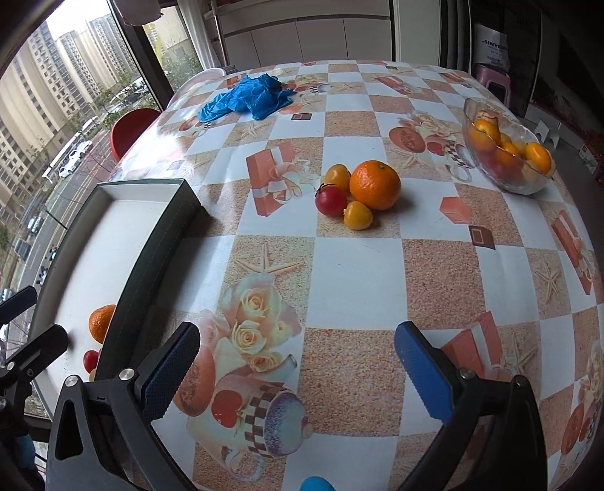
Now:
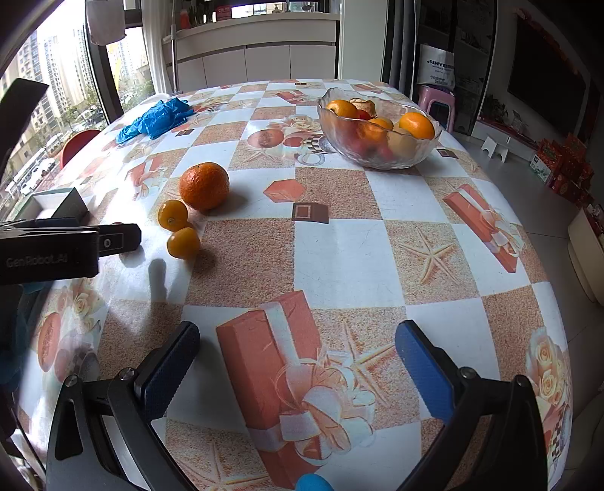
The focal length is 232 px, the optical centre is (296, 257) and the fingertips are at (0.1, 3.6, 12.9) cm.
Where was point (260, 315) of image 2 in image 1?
[468, 334]
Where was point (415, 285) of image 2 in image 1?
[543, 304]
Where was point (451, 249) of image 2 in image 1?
[559, 274]
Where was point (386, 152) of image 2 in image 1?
[519, 178]
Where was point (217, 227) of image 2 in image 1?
[415, 247]
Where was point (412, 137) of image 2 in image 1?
[540, 172]
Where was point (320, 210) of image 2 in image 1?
[488, 236]
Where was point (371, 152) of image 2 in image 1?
[510, 177]
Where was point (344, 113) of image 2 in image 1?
[493, 137]
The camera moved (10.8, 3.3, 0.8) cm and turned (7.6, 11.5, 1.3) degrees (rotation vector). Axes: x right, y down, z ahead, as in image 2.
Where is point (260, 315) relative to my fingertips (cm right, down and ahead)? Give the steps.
Same point in image 1: (468, 334)
Lens distortion: too large to triangulate
Estimated depth ≈ 11.8 cm
Right of the camera = (x - centre x) · depth / focal length = (260 - 296) · 11.8 / 232 = -1.8 cm
Down from the camera = (y - centre y) · depth / focal length = (315 - 257) · 11.8 / 232 = 3.0 cm
From the fingertips = (right, down, depth) - fingertips = (-1.8, 3.0, 11.8) - (0.1, 3.6, 12.9) = (-1.9, -0.6, -1.1) cm
If I closed now, would that point be between the fingertips? yes
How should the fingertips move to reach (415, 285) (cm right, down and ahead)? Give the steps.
Same point in image 1: (543, 304)
Lens distortion: too large to triangulate
Estimated depth ≈ 12.6 cm
Right of the camera ≈ 7.1 cm
Down from the camera ≈ 1.6 cm
From the fingertips = (right, down, depth) - fingertips = (7.1, 1.6, 12.6) - (0.1, 3.6, 12.9) = (7.0, -2.0, -0.3) cm
If I closed now, would that point be between the fingertips? no
